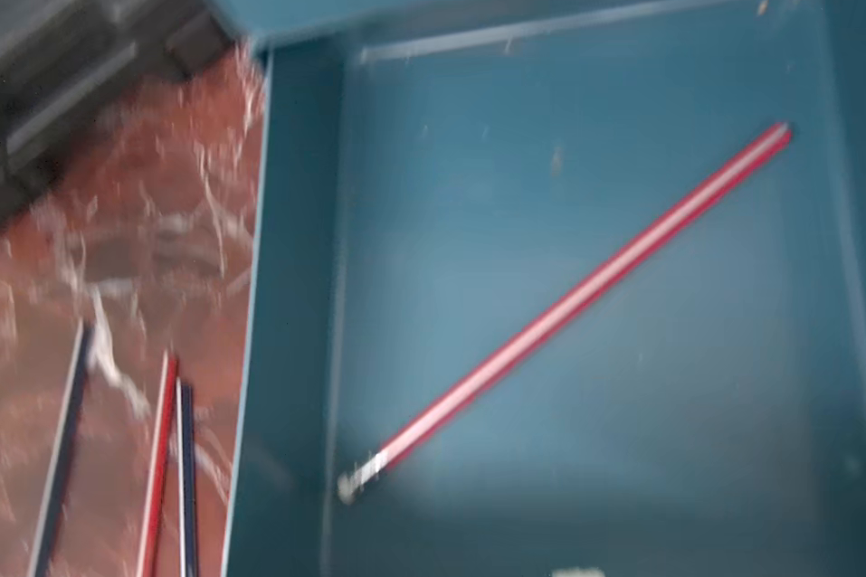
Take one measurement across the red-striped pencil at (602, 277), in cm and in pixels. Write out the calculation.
Physical size ≈ 19.1 cm
Edges: (338, 495), (788, 125)
Apparent size = √((788 - 338)² + (495 - 125)²) = 583 px
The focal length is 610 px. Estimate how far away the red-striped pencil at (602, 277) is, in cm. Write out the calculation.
Distance = focal length · physical size / apparent size = 610 · 19.1 / 583 = 20.0 cm
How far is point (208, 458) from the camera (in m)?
0.316
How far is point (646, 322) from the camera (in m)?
0.204
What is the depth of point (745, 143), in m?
0.209
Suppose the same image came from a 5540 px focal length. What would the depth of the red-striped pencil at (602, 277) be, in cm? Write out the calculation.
Distance = focal length · physical size / apparent size = 5540 · 19.1 / 583 = 181.5 cm
